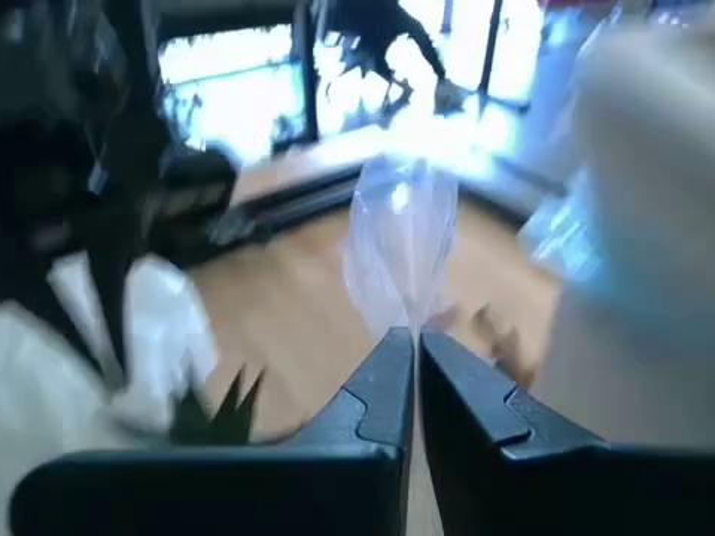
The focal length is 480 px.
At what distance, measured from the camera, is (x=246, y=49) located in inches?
120.46

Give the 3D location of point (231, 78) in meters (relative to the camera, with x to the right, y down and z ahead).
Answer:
(-0.803, -1.216, 3.115)

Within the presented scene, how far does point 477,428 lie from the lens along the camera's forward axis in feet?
0.209

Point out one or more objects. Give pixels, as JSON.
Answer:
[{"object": "clear plastic wrapper", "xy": [402, 246]}]

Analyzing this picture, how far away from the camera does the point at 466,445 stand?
2.69 inches

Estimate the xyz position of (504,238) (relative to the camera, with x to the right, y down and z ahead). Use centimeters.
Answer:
(18.8, -3.7, 61.2)

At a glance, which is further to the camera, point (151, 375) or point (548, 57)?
point (548, 57)

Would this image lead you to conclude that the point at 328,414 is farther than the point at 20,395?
No

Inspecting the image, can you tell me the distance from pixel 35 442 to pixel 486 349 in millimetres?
367

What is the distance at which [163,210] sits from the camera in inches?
9.71

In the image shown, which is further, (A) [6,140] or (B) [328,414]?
(A) [6,140]

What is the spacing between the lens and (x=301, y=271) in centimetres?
56.4

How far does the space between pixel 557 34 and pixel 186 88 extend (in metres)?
2.835

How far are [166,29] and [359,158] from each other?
0.339 metres

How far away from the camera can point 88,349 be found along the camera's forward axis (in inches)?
8.19

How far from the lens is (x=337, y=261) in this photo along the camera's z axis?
22.77 inches

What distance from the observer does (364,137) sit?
0.816m

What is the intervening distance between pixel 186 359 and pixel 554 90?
3.508 metres
